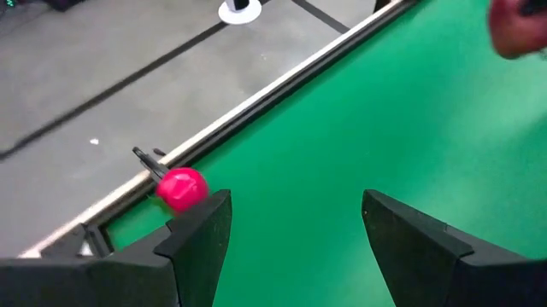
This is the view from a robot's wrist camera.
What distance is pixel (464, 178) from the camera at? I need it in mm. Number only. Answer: 388
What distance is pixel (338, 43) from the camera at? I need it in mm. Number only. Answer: 512
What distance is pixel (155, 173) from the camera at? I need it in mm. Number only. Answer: 403
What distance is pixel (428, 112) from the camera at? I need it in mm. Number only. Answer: 443
